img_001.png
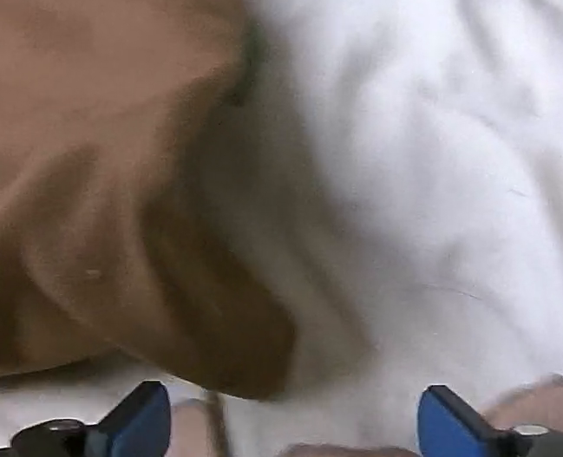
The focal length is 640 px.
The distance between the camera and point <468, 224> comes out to 19 centimeters.
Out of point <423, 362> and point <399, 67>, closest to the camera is point <423, 362>.
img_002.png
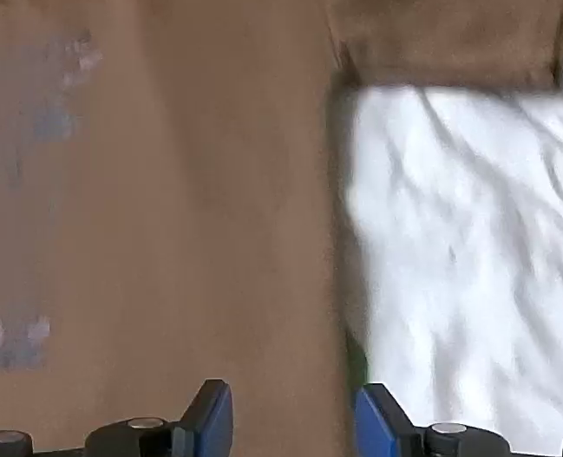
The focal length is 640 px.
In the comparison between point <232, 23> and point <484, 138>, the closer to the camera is point <484, 138>.
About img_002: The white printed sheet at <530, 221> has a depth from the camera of 30 centimeters.
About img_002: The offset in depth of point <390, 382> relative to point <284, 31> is -8 centimeters.
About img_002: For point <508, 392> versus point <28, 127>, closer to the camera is point <508, 392>.
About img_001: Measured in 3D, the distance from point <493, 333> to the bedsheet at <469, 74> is 9 centimeters.
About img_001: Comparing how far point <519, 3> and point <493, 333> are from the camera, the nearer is point <493, 333>.
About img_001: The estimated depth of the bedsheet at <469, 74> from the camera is 21 centimeters.
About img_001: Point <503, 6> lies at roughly 22 centimeters from the camera.
